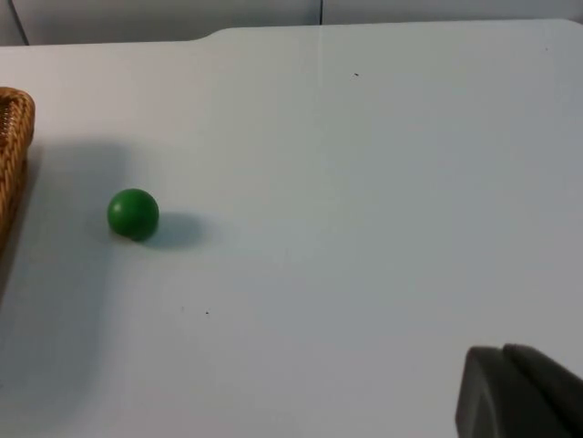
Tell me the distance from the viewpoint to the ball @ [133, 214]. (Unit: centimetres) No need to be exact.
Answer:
46 centimetres
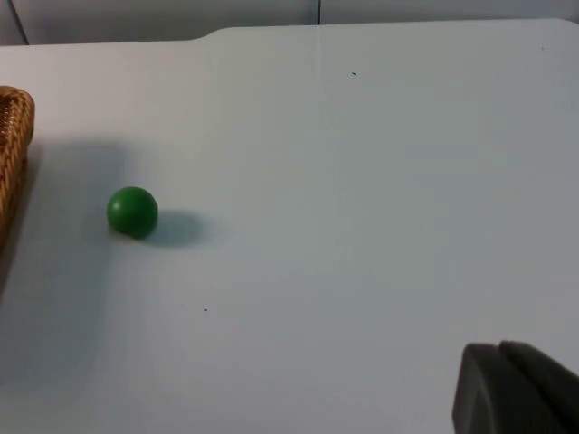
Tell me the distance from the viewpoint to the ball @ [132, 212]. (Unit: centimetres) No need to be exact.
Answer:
46 centimetres
